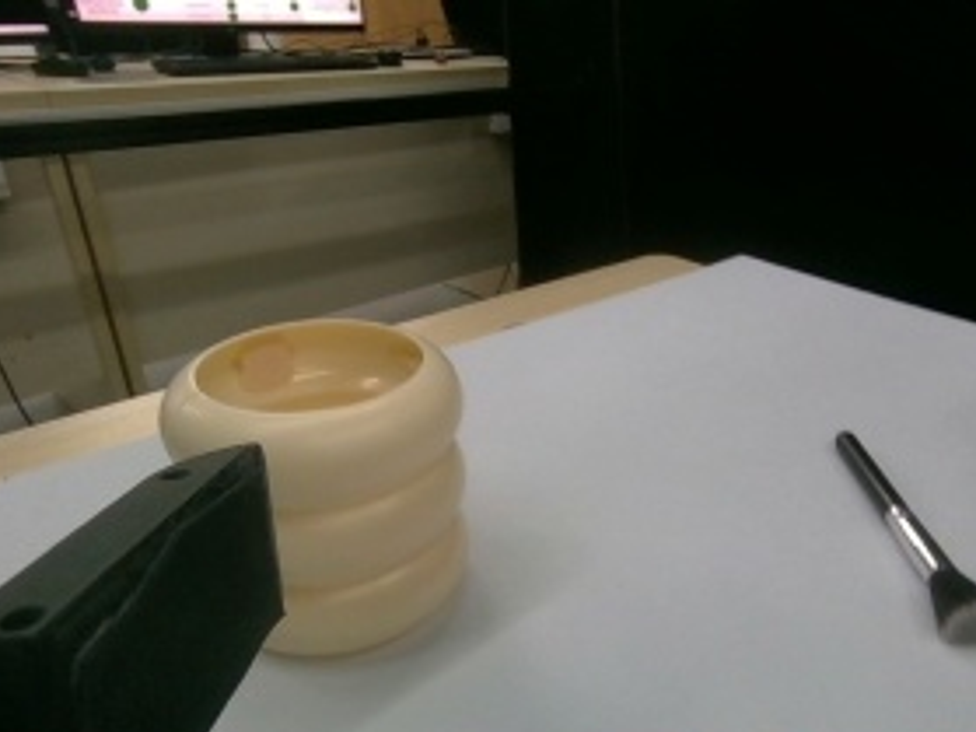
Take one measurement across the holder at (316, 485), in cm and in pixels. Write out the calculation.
Physical span ~ 12.8 cm
Edges: (270, 328), (419, 626)
Apparent span = sqrt((419 - 270)**2 + (626 - 328)**2) = 333 px
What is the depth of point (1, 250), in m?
1.218
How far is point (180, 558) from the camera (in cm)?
7.1
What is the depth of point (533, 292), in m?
0.686
